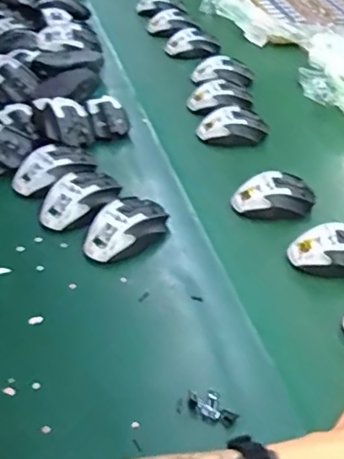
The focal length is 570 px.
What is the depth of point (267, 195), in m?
0.782
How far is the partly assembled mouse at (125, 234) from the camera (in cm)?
71.6
